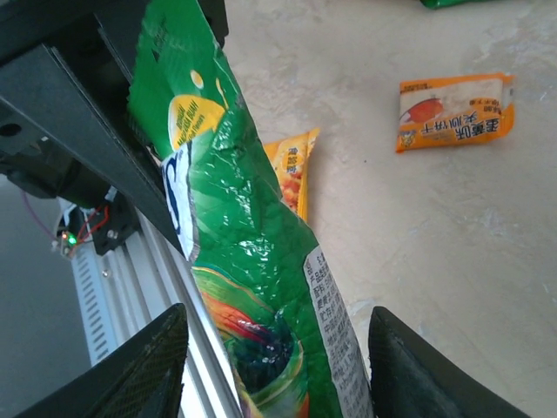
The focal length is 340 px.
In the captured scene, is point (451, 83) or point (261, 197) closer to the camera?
point (261, 197)

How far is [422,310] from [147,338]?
24.3cm

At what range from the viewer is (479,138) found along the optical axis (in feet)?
0.96

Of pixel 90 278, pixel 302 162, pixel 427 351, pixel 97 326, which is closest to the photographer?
pixel 427 351

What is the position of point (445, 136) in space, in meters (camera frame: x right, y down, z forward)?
(0.150, -0.063, 0.302)

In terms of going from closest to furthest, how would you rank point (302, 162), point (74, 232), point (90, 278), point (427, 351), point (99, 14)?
point (427, 351), point (99, 14), point (302, 162), point (90, 278), point (74, 232)

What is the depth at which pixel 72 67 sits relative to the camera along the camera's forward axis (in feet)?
0.30

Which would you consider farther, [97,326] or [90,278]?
[90,278]

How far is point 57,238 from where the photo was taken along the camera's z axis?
0.53m

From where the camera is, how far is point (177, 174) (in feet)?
0.27

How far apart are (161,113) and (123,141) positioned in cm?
1.8

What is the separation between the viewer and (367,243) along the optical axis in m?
0.30

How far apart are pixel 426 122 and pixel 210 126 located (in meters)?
0.29

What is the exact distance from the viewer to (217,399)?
30.7 cm

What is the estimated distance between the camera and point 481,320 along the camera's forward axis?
245 mm

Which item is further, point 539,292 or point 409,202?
point 409,202

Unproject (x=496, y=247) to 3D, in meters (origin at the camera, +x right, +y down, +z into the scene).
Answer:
(0.168, 0.031, 0.260)

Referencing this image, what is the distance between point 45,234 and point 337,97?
1.641 ft

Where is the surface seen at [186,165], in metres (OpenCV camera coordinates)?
(-0.020, -0.010, 0.078)

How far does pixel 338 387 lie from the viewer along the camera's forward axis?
78 millimetres

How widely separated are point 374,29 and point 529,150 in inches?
9.14

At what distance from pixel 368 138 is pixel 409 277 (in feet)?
0.48

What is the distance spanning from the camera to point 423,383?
0.06m
